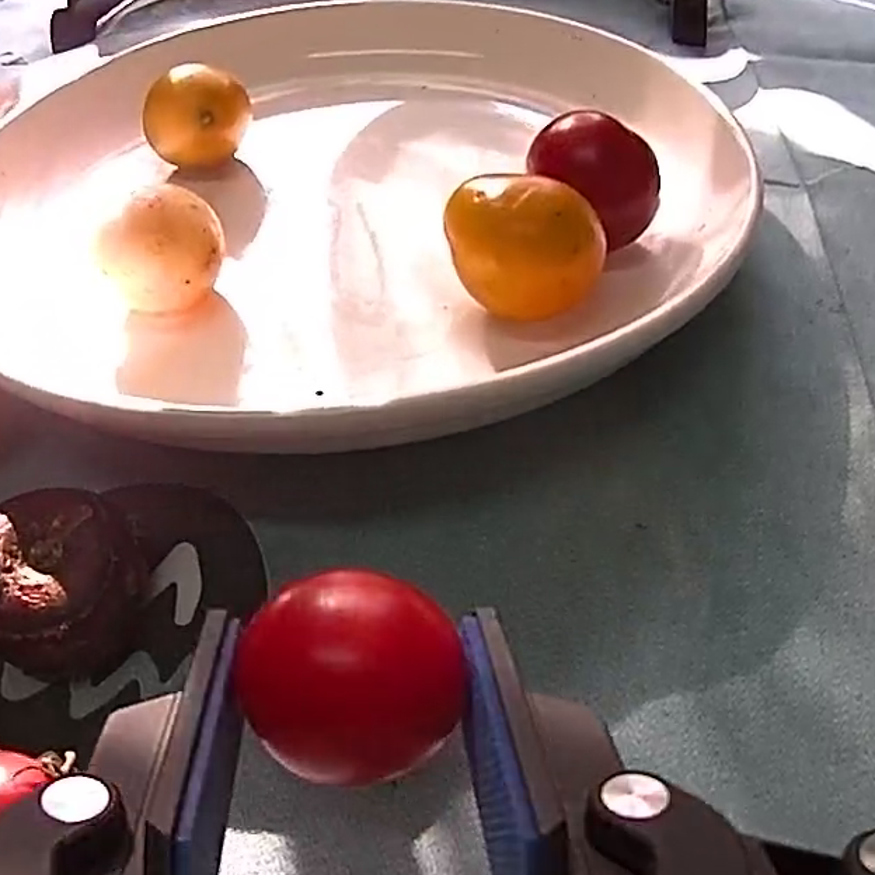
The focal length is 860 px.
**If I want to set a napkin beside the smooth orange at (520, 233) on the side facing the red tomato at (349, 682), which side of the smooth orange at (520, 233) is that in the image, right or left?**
left

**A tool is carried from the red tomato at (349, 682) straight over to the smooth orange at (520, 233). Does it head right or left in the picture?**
right

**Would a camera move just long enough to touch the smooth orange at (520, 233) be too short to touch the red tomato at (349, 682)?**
no

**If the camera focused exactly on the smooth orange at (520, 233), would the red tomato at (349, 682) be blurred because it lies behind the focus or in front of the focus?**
in front of the focus

